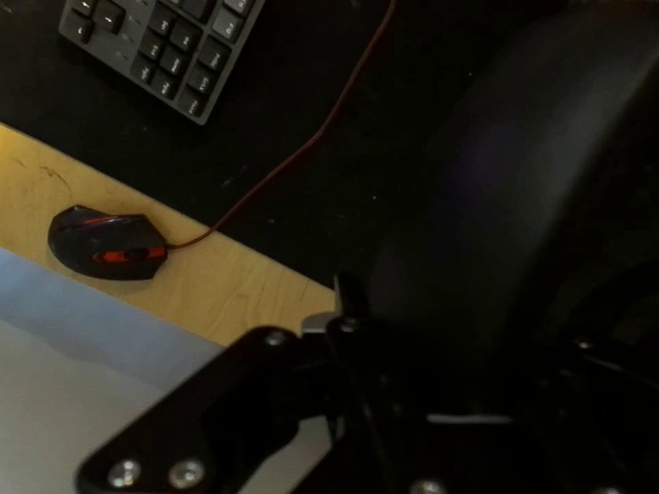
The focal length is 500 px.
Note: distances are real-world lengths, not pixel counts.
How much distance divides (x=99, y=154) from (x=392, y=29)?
267mm

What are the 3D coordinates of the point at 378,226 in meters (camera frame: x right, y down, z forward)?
(0.042, -0.017, 0.437)

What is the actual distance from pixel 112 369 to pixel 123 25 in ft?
2.05

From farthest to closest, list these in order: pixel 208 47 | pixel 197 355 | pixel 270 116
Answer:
pixel 197 355, pixel 270 116, pixel 208 47

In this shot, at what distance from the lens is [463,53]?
36.1 cm

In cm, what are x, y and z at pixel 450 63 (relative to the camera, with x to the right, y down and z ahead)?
(8.6, -13.1, 36.5)

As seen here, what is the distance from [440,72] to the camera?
36.9 cm

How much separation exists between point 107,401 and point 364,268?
549mm

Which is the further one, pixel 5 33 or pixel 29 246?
pixel 29 246

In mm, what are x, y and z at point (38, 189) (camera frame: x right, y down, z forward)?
(-272, -54, 460)

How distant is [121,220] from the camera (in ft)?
1.48

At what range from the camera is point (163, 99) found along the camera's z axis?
1.237 ft

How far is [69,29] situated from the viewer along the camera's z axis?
36.7 centimetres

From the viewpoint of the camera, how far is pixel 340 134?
0.40 meters

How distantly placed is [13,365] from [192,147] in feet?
1.87

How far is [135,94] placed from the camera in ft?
1.32

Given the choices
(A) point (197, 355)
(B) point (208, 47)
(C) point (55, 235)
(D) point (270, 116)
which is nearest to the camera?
(B) point (208, 47)

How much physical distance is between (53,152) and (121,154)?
2.60 inches

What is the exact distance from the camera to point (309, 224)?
442 mm

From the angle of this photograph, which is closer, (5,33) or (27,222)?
(5,33)

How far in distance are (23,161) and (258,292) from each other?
245mm

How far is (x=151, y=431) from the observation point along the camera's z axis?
0.09 meters

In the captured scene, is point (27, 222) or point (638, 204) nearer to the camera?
point (638, 204)
